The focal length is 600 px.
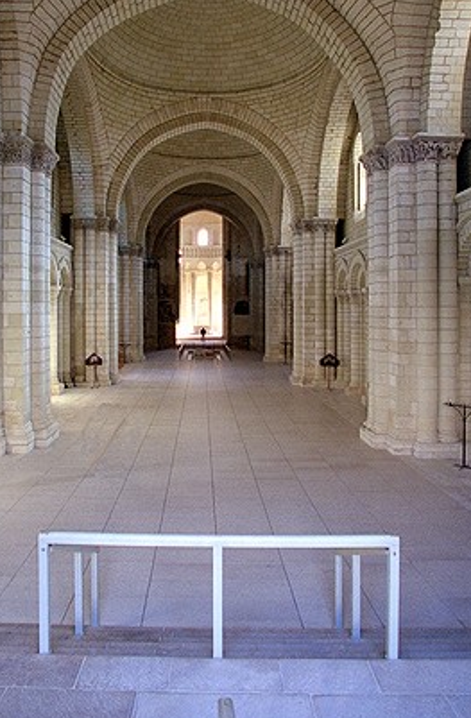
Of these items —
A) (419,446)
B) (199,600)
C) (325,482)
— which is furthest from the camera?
(419,446)

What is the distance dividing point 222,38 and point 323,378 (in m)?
10.9

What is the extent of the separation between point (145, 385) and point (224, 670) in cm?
1527

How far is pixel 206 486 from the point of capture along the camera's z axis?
8.44 metres

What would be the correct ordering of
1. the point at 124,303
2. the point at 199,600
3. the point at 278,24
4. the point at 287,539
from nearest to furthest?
1. the point at 287,539
2. the point at 199,600
3. the point at 278,24
4. the point at 124,303

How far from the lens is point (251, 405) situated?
1539cm

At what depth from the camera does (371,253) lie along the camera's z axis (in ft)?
37.2

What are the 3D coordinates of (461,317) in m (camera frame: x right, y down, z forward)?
(3.83, -0.73, 10.43)

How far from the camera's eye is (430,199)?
10.2m

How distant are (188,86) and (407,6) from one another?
34.4 feet

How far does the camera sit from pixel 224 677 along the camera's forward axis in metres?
3.99

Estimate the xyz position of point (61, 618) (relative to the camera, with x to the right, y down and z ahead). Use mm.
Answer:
(-1376, 2032, 4866)

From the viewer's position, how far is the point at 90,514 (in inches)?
284

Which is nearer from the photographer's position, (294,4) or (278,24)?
(294,4)

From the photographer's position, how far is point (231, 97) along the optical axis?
61.8ft

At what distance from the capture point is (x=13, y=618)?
15.9 ft

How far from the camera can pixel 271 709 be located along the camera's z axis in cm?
371

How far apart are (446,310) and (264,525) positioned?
5.41 metres

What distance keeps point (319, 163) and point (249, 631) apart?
16.1 metres

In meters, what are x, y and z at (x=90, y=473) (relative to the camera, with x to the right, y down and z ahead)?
(-2.16, 1.68, 8.99)

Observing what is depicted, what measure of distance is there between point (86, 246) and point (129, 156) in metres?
3.42

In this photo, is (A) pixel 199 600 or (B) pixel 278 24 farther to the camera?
(B) pixel 278 24
